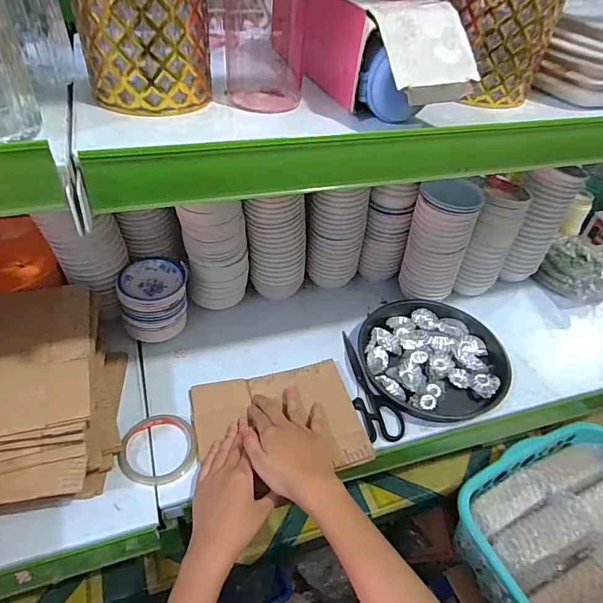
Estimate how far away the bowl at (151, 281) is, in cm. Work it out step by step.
Opposite edges: (116, 284), (186, 284)
True size: about 9.8 cm
Size in pixels = 186 - 116 = 70 px
Focal length: about 450 px
Depth = focal length * true size / size in pixels = 450 * 9.8 / 70 = 63.0 cm
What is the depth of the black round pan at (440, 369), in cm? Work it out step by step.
Opposite edges: (350, 359), (509, 360)
True size: about 23.7 cm
Size in pixels = sqrt((509 - 350)^2 + (360 - 359)^2) = 159 px
Depth = focal length * true size / size in pixels = 450 * 23.7 / 159 = 67.1 cm
